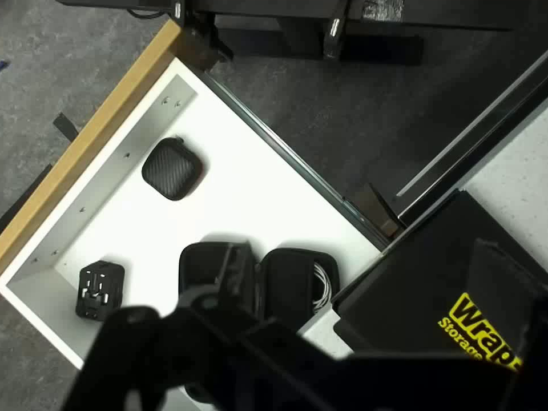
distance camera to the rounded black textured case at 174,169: 0.573m.
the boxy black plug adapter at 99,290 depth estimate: 0.619m.
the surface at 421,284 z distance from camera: 0.372m.
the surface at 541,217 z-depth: 0.377m.
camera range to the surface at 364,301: 0.381m.
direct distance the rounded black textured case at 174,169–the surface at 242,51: 0.731m.
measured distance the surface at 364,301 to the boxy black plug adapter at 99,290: 0.416m.
